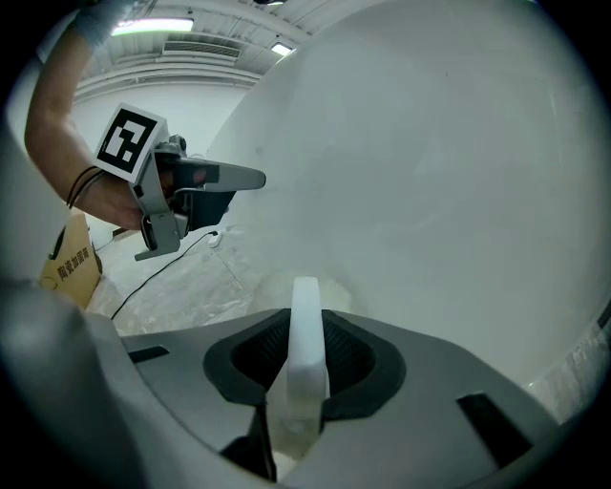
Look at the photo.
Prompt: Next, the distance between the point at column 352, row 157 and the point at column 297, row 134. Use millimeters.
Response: Looks like 151 millimeters.

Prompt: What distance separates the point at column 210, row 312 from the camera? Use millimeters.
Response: About 383 millimeters from the camera.

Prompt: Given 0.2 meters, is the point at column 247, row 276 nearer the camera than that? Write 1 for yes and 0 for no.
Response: 0

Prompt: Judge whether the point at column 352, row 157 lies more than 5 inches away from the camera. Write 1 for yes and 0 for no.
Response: 1

